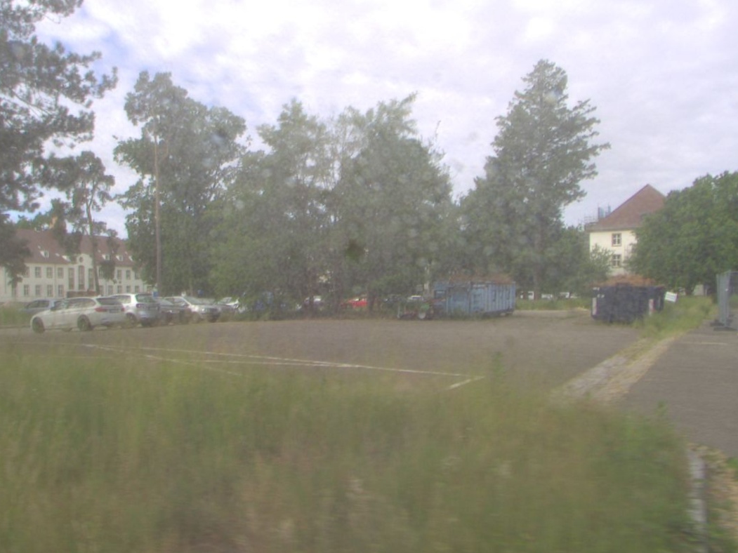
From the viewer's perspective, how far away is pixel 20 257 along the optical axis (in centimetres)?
4301

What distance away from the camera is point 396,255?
3452 cm

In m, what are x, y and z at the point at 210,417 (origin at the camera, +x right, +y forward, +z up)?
(-1.29, 5.44, -1.09)

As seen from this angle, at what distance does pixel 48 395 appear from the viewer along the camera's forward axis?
5.59m

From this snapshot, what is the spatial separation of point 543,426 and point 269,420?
94.1 inches

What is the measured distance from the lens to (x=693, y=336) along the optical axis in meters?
23.1

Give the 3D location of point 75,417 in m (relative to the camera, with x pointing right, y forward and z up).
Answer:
(-2.42, 5.42, -1.12)

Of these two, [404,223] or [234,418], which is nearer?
[234,418]

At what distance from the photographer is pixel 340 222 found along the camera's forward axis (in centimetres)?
3418

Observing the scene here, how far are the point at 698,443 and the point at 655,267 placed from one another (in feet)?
239

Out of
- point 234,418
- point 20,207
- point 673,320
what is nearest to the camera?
point 234,418

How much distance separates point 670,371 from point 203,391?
33.0 feet

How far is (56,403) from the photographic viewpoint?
18.0 feet

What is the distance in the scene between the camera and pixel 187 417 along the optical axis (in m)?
5.84

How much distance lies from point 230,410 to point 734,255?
88320mm

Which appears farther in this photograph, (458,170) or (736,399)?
(458,170)

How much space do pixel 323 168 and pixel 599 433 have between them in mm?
28066

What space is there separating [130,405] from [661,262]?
78811 millimetres

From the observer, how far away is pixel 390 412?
556cm

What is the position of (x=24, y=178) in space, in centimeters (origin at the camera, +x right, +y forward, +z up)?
(-1040, 1999, 285)

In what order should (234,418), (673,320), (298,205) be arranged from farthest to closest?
(298,205)
(673,320)
(234,418)

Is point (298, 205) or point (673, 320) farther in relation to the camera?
point (298, 205)

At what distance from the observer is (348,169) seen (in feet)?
104
